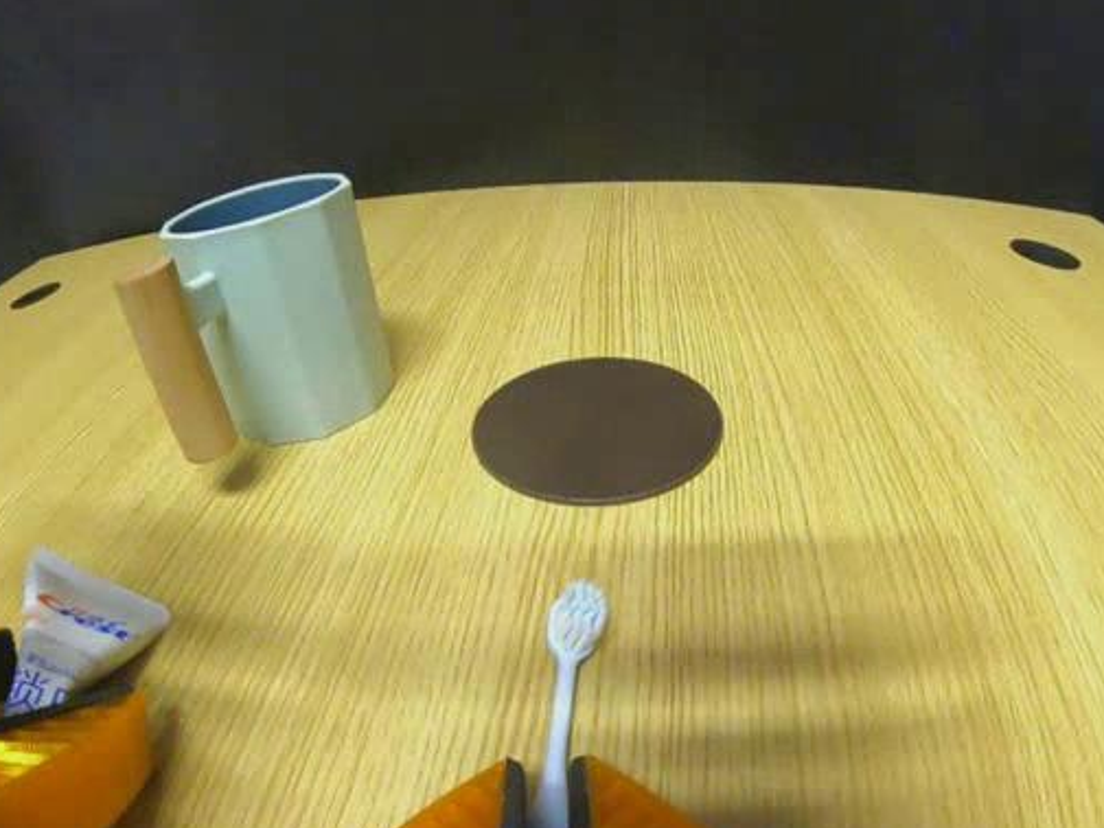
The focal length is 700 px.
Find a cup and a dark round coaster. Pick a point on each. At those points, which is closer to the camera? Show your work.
Cup: at (253, 309), depth ≈ 21.9 cm
Dark round coaster: at (603, 426), depth ≈ 25.7 cm
Depths: 21.9 < 25.7
Closer to the camera: cup
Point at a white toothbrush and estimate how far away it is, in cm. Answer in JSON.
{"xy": [583, 605], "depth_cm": 18.9}
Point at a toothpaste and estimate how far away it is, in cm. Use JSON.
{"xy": [97, 623], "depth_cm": 17.8}
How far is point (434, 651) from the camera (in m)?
0.186
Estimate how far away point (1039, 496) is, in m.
0.208
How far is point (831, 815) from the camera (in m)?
0.137
